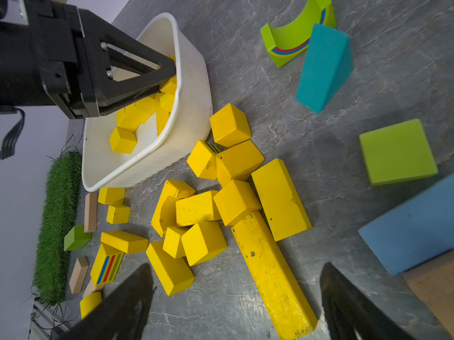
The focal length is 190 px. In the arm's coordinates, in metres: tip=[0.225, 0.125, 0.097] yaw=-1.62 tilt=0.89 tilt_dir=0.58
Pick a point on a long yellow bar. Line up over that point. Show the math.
Long yellow bar: at (273, 284)
Where the gripper would land: (294, 249)
Offset right in the picture: about -0.015 m
Offset up in the picture: about -0.025 m
Picture right, in the arm's axes = (cos(yaw), sin(yaw)) = (cos(-1.62), sin(-1.62)) = (-0.049, -0.999)
Picture up, in the arm's axes = (-sin(yaw), cos(yaw)) = (0.999, -0.049)
Move = offset right * picture right + offset up * picture up = -0.015 * (-0.049, -0.999) + (-0.025) * (0.999, -0.049) = (-0.024, 0.016) m
New position = tip + move = (0.225, 0.125) + (-0.024, 0.016) = (0.201, 0.141) m
Distance to move = sqrt((-0.024)^2 + 0.016^2) = 0.029 m
Lined up already (within 0.02 m)? 0.029 >= 0.02, so no
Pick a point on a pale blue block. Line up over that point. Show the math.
Pale blue block: at (433, 222)
Where the gripper would land: (294, 249)
Offset right in the picture: about 0.085 m
Offset up in the picture: about 0.025 m
Picture right, in the arm's axes = (cos(yaw), sin(yaw)) = (cos(-1.62), sin(-1.62)) = (-0.049, -0.999)
Picture up, in the arm's axes = (-sin(yaw), cos(yaw)) = (0.999, -0.049)
Move = offset right * picture right + offset up * picture up = 0.085 * (-0.049, -0.999) + 0.025 * (0.999, -0.049) = (0.021, -0.086) m
New position = tip + move = (0.225, 0.125) + (0.021, -0.086) = (0.246, 0.039) m
Distance to move = sqrt(0.021^2 + (-0.086)^2) = 0.089 m
Lined up already (within 0.02 m)? 0.089 >= 0.02, so no
